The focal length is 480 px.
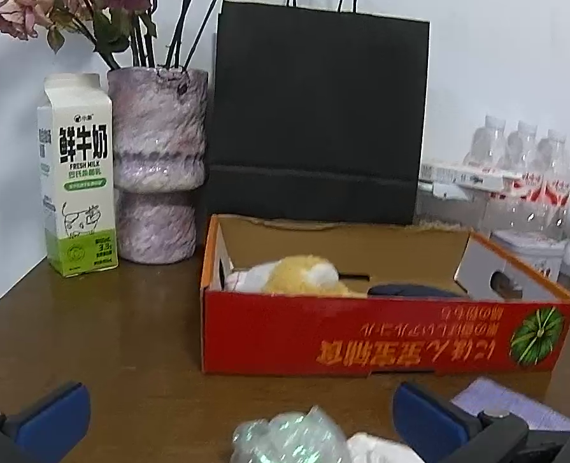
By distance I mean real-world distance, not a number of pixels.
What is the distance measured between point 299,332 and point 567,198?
1.873 feet

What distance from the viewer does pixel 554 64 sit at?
66.1cm

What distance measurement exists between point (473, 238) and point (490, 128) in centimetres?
19.6

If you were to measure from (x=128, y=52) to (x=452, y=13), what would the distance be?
1.530 ft

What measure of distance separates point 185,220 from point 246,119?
0.15 m

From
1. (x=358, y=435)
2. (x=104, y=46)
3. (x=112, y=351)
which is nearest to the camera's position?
(x=358, y=435)

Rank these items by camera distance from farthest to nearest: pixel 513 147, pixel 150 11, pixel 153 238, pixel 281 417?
pixel 513 147 → pixel 153 238 → pixel 150 11 → pixel 281 417

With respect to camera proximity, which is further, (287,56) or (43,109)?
(287,56)

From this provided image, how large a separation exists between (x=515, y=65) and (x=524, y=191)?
0.20 m

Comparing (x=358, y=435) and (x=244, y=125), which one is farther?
(x=244, y=125)

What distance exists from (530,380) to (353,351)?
0.570 feet

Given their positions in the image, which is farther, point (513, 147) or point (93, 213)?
point (513, 147)

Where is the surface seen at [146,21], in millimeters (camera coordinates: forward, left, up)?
(468, 145, 232)

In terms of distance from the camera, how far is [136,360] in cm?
35.9

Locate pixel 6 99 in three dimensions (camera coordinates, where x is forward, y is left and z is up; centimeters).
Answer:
(60.8, 41.3, 20.9)

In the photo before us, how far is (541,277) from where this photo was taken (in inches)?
16.80

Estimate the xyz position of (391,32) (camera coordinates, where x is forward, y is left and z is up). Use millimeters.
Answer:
(526, -131, 239)

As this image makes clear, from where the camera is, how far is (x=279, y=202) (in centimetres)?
56.8

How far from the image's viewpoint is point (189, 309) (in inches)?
18.04

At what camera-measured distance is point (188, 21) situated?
60.9cm

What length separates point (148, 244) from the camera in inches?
22.34

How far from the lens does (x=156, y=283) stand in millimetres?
517

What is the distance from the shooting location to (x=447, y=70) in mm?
656
